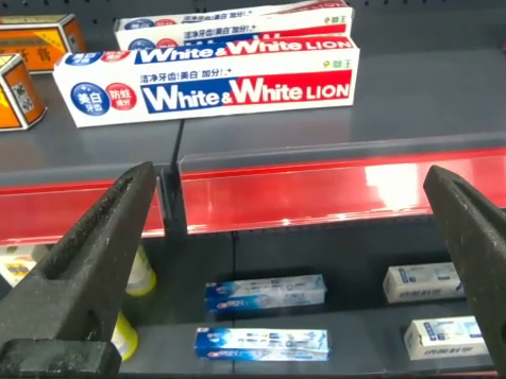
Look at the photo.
Operator: How do I get the red shelf lip seen at (289, 194) to the location of the white toothpaste box seen at (247, 75)? Answer in camera directions: left/right, up/down, forward/back.
Robot: left 2.8 cm; up 8.4 cm; forward 2.0 cm
Operator: Fingers open to 7 cm. Is the white toothpaste box seen at (247, 75) narrow enough for them?
Robot: yes
